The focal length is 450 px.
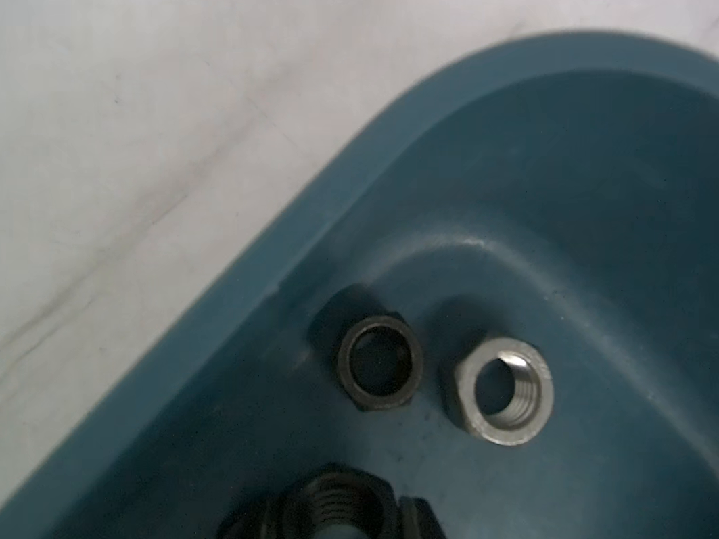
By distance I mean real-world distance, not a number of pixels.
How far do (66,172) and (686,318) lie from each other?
149 mm

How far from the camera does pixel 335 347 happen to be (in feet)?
0.369

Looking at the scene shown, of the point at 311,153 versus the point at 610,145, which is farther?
the point at 311,153

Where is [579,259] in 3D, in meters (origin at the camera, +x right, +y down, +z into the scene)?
(0.053, -0.002, 0.115)

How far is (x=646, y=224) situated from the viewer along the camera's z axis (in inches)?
3.72

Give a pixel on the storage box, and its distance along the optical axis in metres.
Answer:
[713, 203], 0.082 metres

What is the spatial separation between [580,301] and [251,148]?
0.305 ft

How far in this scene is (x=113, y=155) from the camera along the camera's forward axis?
0.109m

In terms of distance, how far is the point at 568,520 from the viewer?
122 mm

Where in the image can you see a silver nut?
[503, 390]

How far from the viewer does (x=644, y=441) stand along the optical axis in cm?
12.7

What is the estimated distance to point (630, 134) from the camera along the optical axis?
7.6cm

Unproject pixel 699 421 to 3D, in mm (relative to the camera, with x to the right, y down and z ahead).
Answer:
(89, 37, 126)

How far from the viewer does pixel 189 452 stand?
0.340ft

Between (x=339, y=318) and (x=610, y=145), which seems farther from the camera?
(x=339, y=318)

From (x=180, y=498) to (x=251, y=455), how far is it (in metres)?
0.018

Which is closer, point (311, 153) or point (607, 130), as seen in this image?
point (607, 130)

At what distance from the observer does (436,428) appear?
0.117m

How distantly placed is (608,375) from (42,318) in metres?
0.144
